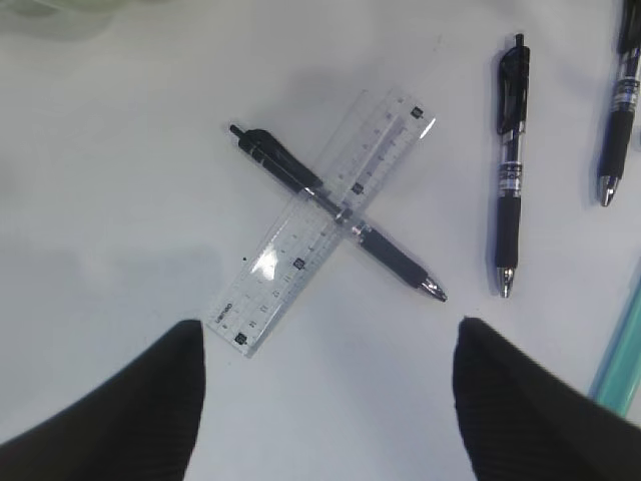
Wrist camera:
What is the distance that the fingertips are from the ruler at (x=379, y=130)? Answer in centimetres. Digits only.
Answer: 16.5
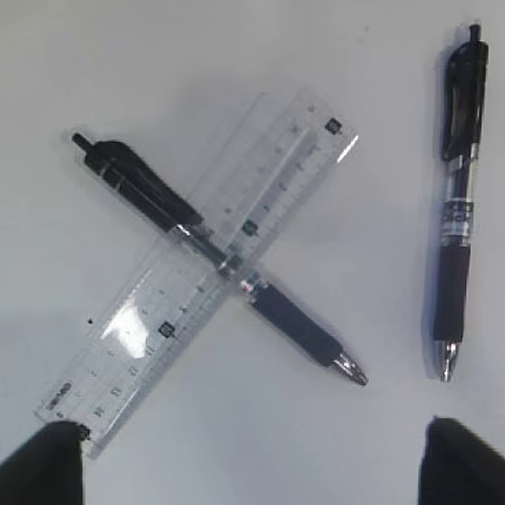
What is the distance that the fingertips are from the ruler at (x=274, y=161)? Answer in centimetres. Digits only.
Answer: 17.1
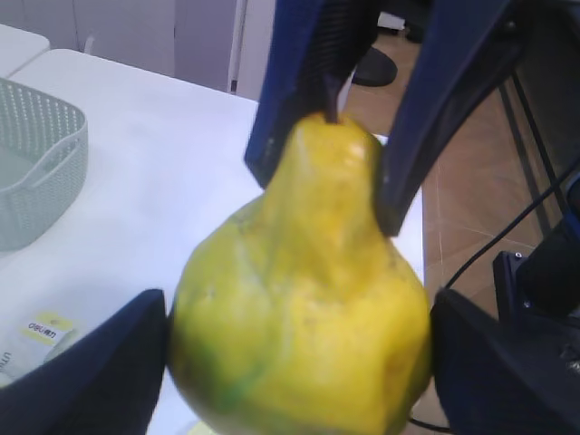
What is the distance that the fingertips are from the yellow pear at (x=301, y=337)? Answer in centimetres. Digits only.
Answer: 3.1
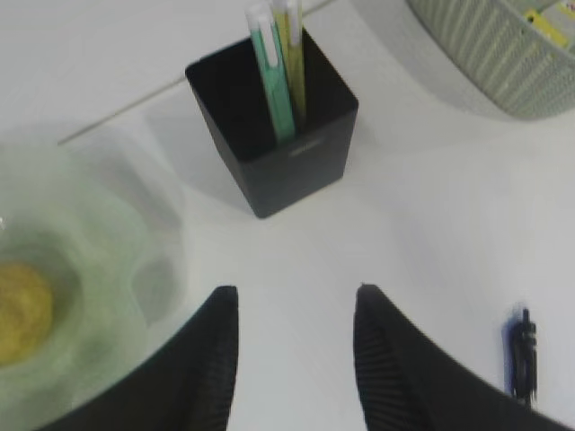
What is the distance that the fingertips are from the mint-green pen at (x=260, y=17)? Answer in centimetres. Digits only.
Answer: 18.1
